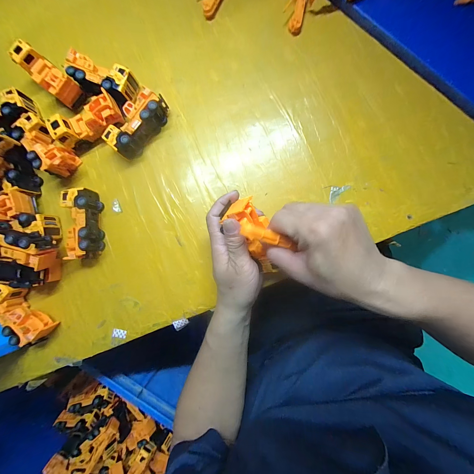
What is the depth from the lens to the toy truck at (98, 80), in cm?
32.6
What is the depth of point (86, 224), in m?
0.298
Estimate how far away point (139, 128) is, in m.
0.300
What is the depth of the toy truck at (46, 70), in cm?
33.2
